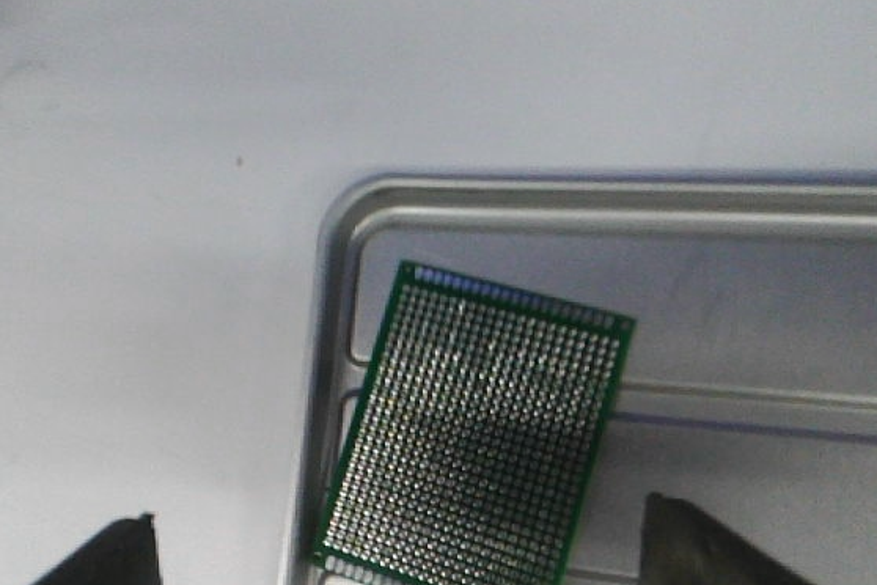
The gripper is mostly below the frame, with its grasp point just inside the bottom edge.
From the hand's current position, the silver tray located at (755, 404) is to the right.
Along the tool axis, the silver tray sits beyond the tool tip by 5.9 cm.
